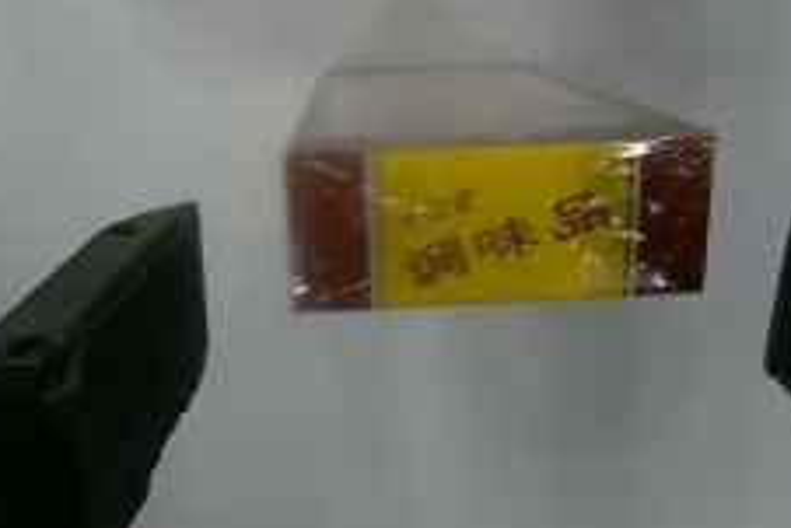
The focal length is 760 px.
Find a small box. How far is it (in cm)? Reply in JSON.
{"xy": [491, 187], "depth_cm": 10.2}
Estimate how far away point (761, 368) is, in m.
0.249
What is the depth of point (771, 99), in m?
0.226
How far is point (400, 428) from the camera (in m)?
0.245
